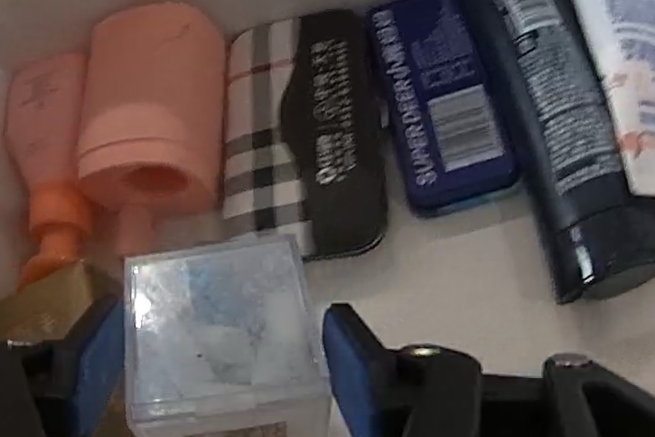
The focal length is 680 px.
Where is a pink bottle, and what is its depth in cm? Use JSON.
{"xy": [149, 147], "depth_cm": 24.5}
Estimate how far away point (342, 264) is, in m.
0.245
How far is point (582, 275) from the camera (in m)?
0.187
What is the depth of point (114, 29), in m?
0.275
